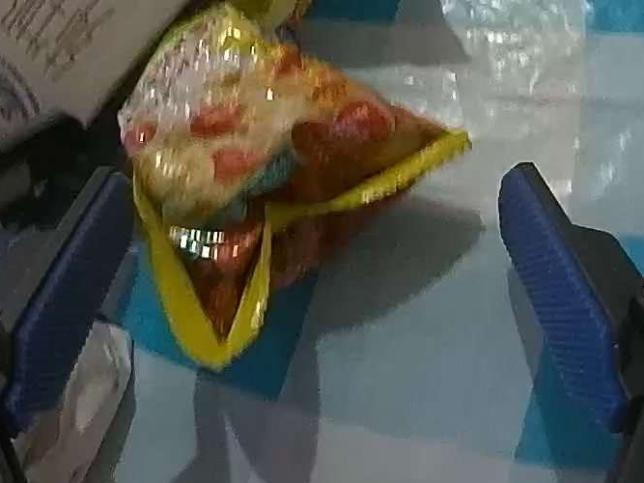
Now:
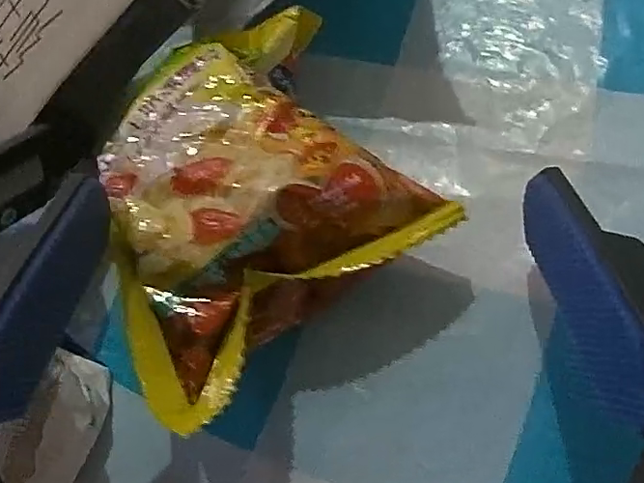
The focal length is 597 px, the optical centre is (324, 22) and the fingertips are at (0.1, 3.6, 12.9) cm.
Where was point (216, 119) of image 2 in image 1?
[229, 69]
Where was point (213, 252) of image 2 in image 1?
[234, 189]
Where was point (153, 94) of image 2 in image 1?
[167, 51]
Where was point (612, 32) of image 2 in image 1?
out of view
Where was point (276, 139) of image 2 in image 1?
[287, 83]
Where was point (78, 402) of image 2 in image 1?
[101, 365]
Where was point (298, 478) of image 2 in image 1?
[325, 424]
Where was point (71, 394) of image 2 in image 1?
[94, 358]
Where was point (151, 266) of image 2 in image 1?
[175, 209]
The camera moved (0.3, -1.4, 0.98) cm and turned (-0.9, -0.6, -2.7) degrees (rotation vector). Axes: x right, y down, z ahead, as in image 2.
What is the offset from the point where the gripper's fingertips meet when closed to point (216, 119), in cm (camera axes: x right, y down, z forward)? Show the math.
In image 1: (229, 69)
Lens distortion: small
With the camera's turn undone = (229, 69) rotated by (0.9, 0.6, 2.7) degrees = (234, 55)
Parallax in y = 55 − 119 = -64 px
Pixels from centre = 55 − 22 = 33 px
Depth = (focal length × move down − pixels from centre × move ahead) ÷ parallax = (597 × (-1.4) − 33 × 0.98) ÷ (-64) = (-835.8 − 32.34) ÷ (-64) = -868.14 ÷ (-64) = 13.6 cm
Right of the camera = (x − centre x) × depth ÷ focal length = (216 − 324) × 13.6 ÷ 597 = -2.5 cm
Down from the camera = (y − centre y) × depth ÷ focal length = (119 − 22) × 13.6 ÷ 597 = 2.2 cm
From the fingertips = (right, down, depth) − fingertips = (-2.5, 2.2, 13.6) − (0.1, 3.6, 12.9) = (-2.6, -1.4, 0.7) cm
Between the fingers? maybe
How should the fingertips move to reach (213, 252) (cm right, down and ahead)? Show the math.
In image 1: (234, 189)
Lens distortion: too large to triangulate
Depth ≈ 11.2 cm
Right of the camera ≈ -2.2 cm
Down from the camera ≈ 4.6 cm
From the fingertips = (right, down, depth) − fingertips = (-2.2, 4.6, 11.2) − (0.1, 3.6, 12.9) = (-2.3, 1.0, -1.7) cm
Between the fingers? maybe
